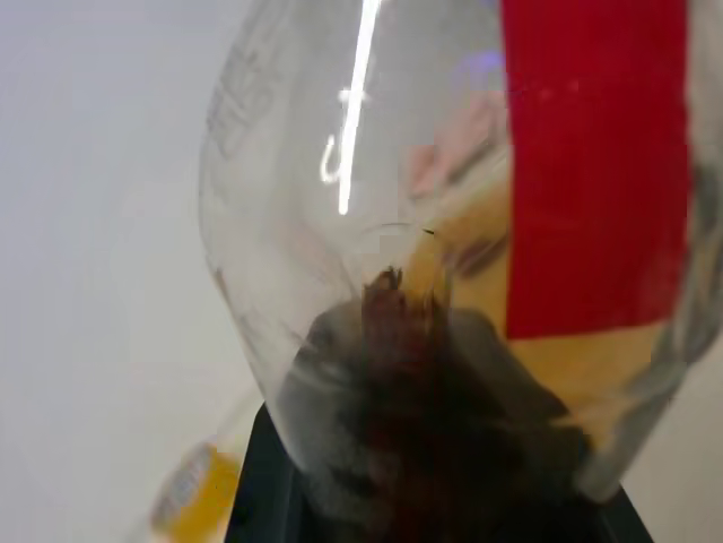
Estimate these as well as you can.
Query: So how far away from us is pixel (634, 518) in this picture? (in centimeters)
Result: Somewhere near 7 centimeters.
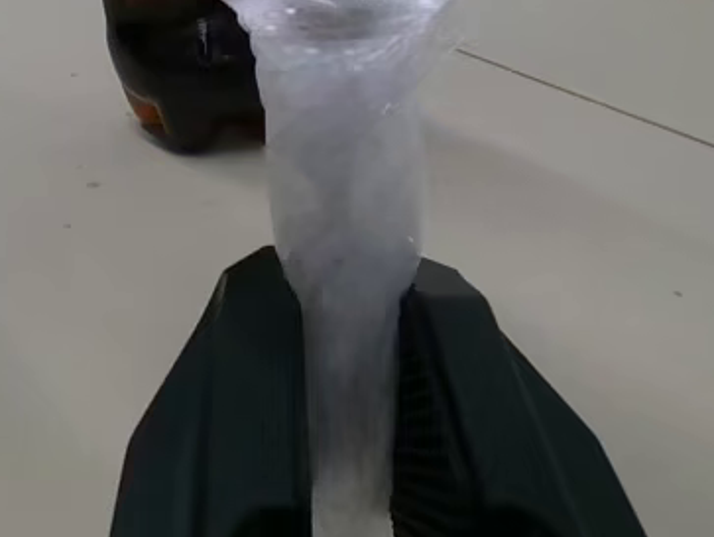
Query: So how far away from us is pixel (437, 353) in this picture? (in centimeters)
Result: Somewhere near 7 centimeters.
